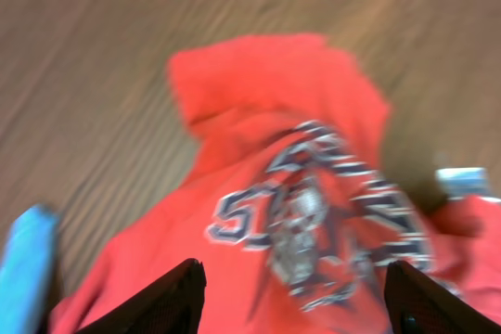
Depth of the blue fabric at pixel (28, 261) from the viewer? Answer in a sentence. The blue fabric at pixel (28, 261) appears at a camera distance of 24.2 centimetres.
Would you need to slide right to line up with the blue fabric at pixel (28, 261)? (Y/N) N
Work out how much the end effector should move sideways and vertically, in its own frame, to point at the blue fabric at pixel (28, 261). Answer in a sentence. To center the blue fabric at pixel (28, 261) on the tool axis, the gripper moves 21.7 centimetres to the left and 10.0 centimetres down.
